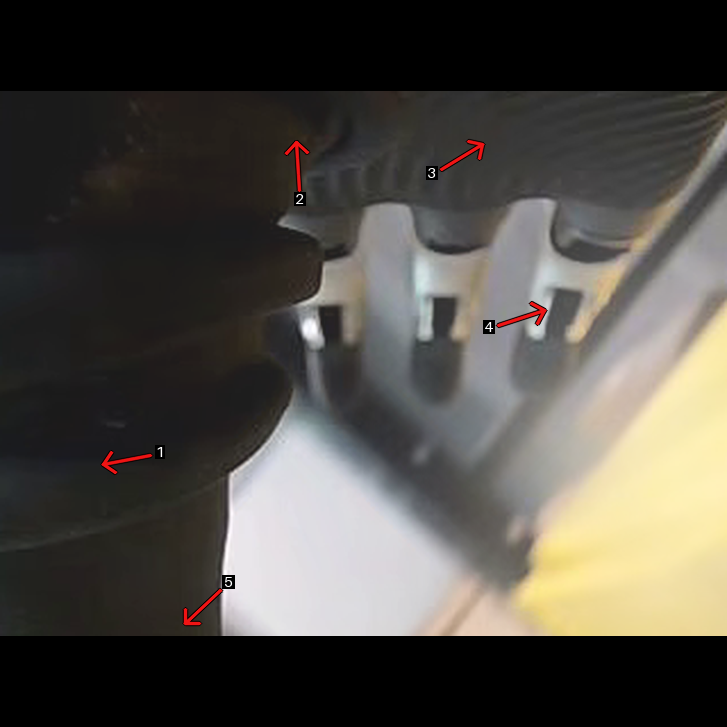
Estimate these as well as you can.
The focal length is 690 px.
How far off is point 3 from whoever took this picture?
0.097 meters.

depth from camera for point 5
0.070 meters.

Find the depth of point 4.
0.171 meters.

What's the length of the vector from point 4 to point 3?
0.080 meters.

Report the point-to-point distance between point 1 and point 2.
0.034 meters.

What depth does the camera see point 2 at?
0.067 meters.

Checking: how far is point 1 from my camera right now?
0.057 meters.

